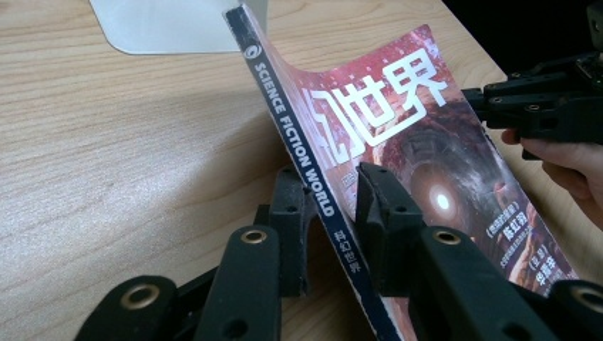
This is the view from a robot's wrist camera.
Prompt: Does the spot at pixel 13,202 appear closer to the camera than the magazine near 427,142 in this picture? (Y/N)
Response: Y

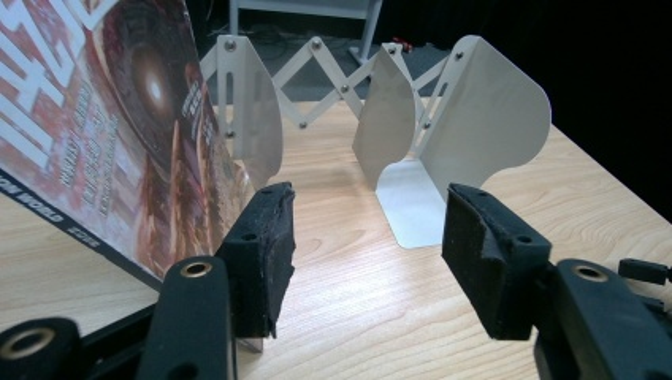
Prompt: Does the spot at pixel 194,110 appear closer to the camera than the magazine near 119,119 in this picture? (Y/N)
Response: N

